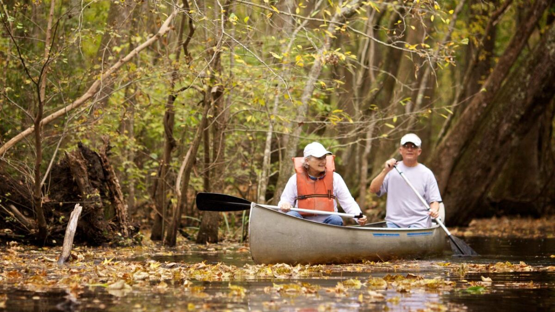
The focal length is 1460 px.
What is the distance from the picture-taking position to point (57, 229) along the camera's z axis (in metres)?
21.7

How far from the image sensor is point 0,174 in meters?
20.2

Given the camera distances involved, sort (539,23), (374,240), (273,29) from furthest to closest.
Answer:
(539,23)
(273,29)
(374,240)

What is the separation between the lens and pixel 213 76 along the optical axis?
71.7ft

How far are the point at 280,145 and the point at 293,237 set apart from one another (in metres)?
13.1

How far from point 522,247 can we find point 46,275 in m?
12.2

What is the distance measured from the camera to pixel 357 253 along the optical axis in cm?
1747

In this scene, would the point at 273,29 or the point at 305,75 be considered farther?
the point at 273,29

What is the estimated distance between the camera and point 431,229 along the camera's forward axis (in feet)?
65.1

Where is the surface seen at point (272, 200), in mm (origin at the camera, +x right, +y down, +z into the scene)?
(-92, 778, 25406)

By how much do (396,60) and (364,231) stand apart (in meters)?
18.4

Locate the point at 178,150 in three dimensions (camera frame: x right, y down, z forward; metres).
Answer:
(-1.90, -0.10, 28.06)

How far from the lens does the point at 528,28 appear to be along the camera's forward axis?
31.0 m

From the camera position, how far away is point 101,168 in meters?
22.2

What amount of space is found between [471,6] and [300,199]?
64.1 ft

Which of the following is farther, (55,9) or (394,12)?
(394,12)

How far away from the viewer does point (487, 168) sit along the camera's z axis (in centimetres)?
3194

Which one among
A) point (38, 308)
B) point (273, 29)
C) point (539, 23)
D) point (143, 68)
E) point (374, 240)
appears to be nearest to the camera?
point (38, 308)

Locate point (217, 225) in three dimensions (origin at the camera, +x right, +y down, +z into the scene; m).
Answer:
(-1.05, 1.22, 25.58)

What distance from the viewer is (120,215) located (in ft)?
75.2

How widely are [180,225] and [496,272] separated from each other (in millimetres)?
14244

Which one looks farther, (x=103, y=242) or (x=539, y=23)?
(x=539, y=23)

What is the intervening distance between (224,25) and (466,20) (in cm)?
2151
